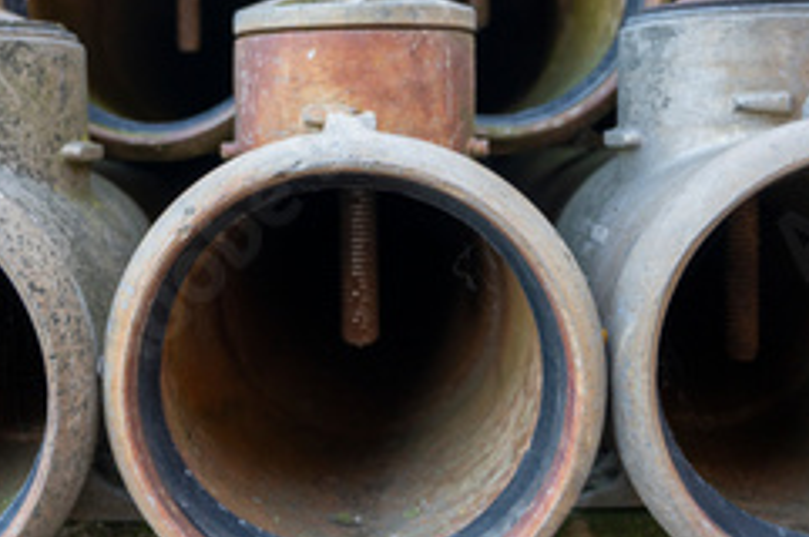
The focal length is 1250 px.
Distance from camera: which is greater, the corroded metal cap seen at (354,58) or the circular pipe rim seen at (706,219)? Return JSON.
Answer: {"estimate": "corroded metal cap"}
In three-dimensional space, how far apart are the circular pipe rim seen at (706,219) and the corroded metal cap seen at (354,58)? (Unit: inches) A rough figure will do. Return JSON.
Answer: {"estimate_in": 7}
